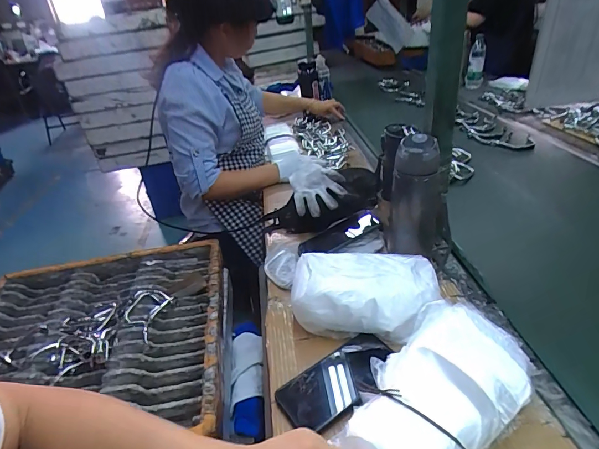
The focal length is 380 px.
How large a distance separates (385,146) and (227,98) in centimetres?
50.8

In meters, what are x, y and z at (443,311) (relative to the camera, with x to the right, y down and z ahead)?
(0.184, 0.111, 0.485)

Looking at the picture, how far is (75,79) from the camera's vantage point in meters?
2.027

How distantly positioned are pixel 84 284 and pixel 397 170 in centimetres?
77.9

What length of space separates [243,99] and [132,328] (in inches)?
25.93

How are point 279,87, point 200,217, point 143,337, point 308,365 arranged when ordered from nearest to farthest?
point 308,365 → point 143,337 → point 200,217 → point 279,87

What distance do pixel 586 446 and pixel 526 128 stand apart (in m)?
1.032

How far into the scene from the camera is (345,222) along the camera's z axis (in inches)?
31.92

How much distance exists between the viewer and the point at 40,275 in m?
0.954

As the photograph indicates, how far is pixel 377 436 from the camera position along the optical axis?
389mm

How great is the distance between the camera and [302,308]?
0.545m

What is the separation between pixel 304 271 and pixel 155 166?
177.0 cm

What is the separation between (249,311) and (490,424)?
110.0cm

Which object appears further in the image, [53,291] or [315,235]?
[53,291]

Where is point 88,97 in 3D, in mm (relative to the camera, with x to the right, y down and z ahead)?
(-1199, -724, 2155)

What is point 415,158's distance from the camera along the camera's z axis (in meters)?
0.551

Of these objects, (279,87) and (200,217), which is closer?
(200,217)

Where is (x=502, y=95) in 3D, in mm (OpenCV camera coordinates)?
(777, -492, 1451)

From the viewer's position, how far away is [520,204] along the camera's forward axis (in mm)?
926

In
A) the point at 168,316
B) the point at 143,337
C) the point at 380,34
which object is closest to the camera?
the point at 143,337

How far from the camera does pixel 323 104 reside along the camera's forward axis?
1410mm

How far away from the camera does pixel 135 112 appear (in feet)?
6.651
